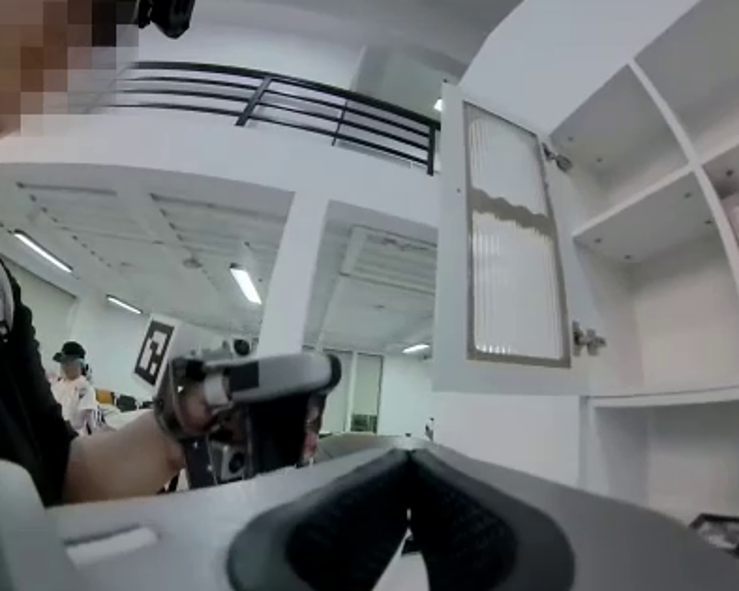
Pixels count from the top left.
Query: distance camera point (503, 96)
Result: about 131 cm
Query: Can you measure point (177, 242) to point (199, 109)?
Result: about 159 cm
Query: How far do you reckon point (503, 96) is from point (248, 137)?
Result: about 163 cm
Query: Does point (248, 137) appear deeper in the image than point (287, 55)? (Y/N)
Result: N
